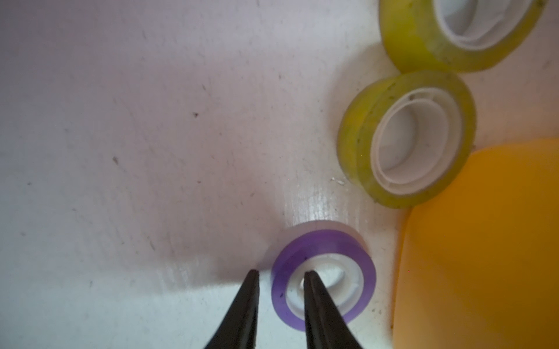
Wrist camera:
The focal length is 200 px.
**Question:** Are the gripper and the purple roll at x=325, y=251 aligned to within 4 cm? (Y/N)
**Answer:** Y

